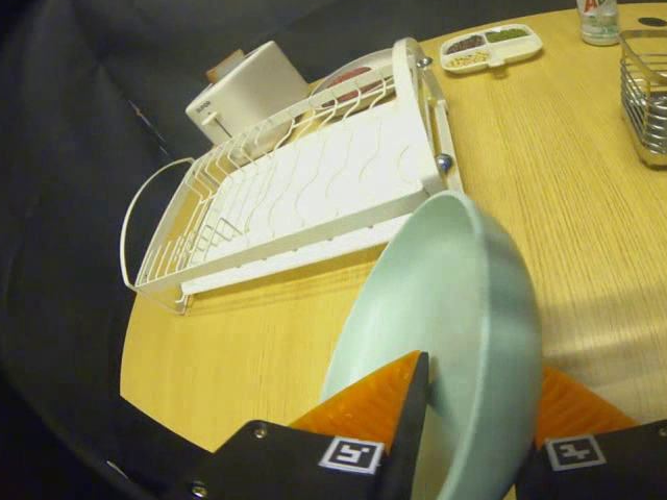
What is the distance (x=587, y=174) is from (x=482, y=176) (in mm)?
94

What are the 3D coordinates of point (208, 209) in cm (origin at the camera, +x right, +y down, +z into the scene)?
(-21.3, -6.8, 54.1)

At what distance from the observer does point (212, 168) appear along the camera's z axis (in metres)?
0.600

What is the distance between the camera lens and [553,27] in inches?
15.07

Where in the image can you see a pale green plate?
[448,322]

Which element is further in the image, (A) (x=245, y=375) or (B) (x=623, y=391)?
(A) (x=245, y=375)

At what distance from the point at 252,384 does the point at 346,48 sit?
0.809 meters

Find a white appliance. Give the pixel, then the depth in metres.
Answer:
(246, 100), 0.477 metres

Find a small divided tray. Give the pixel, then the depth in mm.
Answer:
[490, 49], 389 mm

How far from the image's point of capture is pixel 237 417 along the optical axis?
11.08 inches

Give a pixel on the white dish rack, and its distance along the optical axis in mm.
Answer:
(302, 193), 409 mm

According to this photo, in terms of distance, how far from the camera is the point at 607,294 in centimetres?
15.0

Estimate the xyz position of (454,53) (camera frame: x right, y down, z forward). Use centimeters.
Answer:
(15.9, -34.9, 42.1)

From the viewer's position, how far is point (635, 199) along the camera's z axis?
0.166 meters

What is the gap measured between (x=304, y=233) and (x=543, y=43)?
49.4 centimetres

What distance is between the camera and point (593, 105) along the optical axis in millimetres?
239

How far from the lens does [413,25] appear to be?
2.034ft

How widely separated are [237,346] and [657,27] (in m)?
0.789

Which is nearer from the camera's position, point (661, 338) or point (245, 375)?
point (661, 338)

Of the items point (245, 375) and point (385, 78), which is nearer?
point (245, 375)

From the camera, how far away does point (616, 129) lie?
0.679 feet
